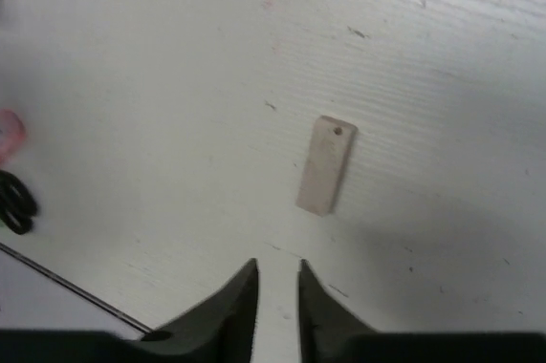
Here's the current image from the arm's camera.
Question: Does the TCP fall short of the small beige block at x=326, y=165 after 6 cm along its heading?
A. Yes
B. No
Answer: A

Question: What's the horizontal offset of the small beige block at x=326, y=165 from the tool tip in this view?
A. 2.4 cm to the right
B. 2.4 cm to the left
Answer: A

